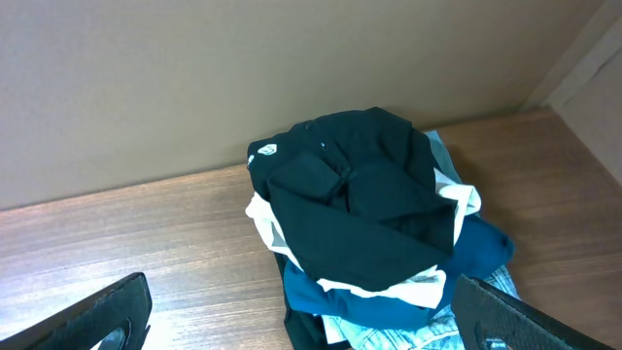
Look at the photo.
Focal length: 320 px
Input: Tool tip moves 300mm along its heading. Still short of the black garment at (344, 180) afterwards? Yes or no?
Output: no
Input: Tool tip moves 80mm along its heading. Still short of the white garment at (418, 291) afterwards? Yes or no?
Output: yes
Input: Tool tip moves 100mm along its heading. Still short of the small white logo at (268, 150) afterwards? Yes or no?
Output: yes
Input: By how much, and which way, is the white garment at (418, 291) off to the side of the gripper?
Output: right by 10.4cm
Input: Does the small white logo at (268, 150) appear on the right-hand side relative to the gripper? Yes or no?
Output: no
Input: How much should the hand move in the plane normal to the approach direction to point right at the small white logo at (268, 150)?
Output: left by 4.8cm, down by 5.7cm
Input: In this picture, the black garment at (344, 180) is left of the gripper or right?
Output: right
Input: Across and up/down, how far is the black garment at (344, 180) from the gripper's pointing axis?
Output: right by 3.7cm, down by 7.3cm
